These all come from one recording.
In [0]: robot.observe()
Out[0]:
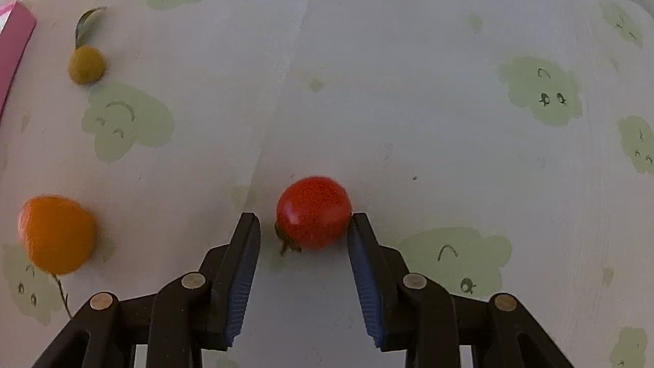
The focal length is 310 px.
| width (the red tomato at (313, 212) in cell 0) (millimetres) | 30 |
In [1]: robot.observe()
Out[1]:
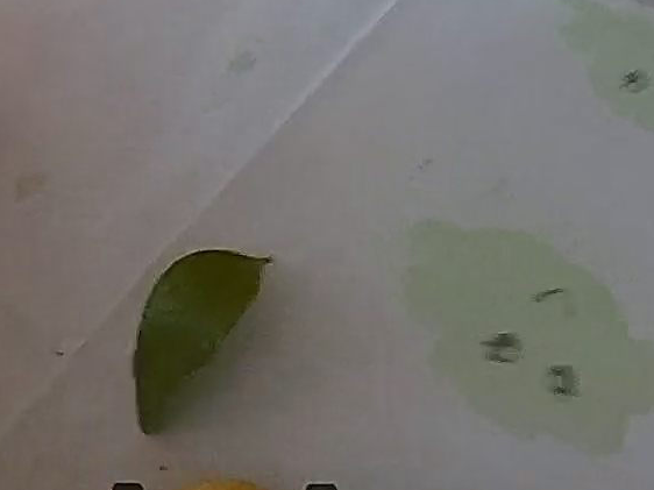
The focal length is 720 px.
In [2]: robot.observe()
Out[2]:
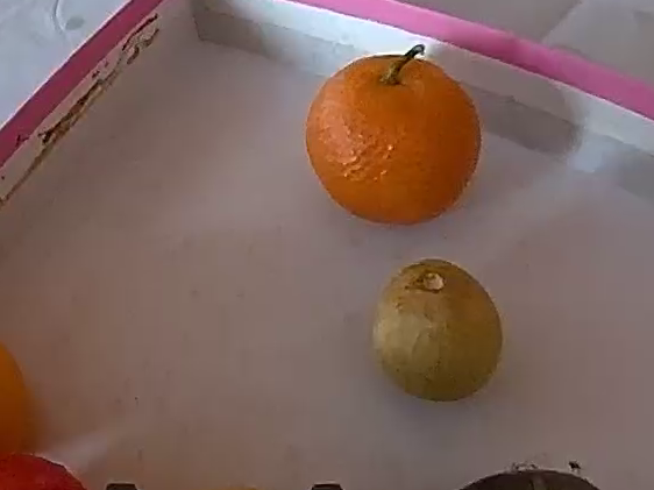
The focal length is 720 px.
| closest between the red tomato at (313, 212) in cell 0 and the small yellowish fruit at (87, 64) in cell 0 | red tomato |
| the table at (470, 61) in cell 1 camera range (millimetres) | 173 |
